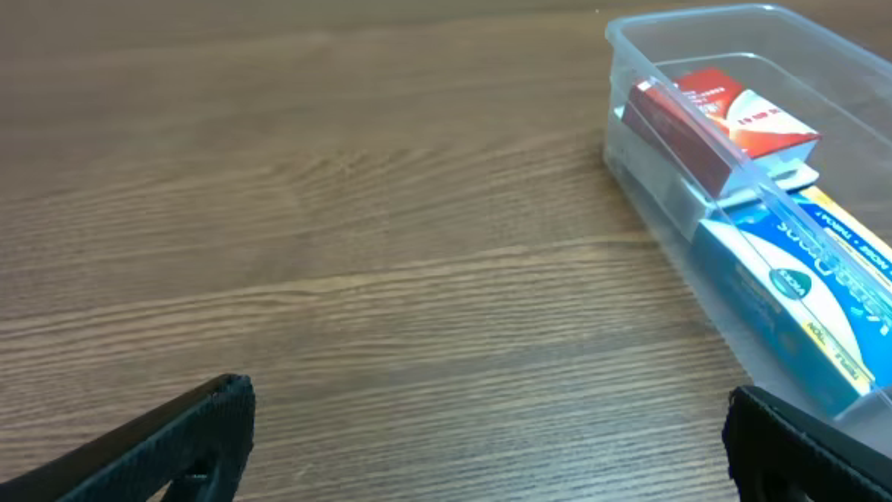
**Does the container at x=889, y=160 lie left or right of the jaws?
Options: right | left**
right

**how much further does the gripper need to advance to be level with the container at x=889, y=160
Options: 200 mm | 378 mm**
200 mm

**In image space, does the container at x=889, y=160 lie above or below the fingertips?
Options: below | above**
above

